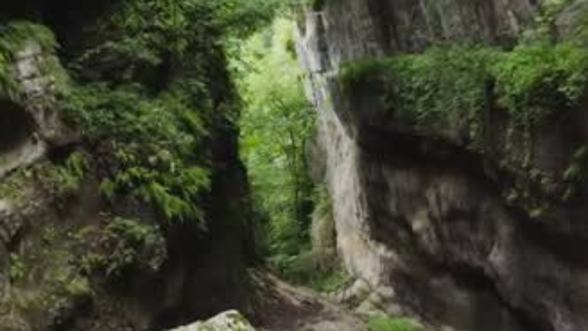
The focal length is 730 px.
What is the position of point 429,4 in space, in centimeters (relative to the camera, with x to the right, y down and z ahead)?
(290, -346, 1546)

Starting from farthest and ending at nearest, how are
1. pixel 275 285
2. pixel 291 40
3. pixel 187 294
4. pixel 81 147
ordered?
pixel 291 40, pixel 275 285, pixel 187 294, pixel 81 147

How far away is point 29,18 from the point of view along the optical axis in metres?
10.2

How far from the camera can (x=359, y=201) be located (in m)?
19.3

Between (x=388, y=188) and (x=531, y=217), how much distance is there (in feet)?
21.0

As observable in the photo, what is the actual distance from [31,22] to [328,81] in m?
11.6

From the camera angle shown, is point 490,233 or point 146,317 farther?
point 490,233

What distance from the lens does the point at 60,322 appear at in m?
8.21

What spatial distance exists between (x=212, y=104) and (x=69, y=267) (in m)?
4.52

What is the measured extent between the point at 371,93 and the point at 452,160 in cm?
323

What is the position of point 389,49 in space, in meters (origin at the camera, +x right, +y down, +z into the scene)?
(2.29, -2.78, 17.31)

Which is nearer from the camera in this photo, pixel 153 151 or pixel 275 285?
pixel 153 151

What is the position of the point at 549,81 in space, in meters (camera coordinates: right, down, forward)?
(3.58, -1.18, 10.04)

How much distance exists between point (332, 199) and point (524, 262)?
36.6 feet

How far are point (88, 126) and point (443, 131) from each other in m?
6.66

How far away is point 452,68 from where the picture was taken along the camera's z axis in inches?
516

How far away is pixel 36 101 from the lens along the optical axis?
897 cm

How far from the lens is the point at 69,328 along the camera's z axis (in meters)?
8.36

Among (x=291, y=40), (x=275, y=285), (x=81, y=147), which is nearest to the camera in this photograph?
(x=81, y=147)

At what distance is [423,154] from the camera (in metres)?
15.0

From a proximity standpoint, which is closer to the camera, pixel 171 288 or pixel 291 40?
pixel 171 288

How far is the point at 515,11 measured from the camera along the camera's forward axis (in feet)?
41.9

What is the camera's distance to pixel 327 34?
20625 mm
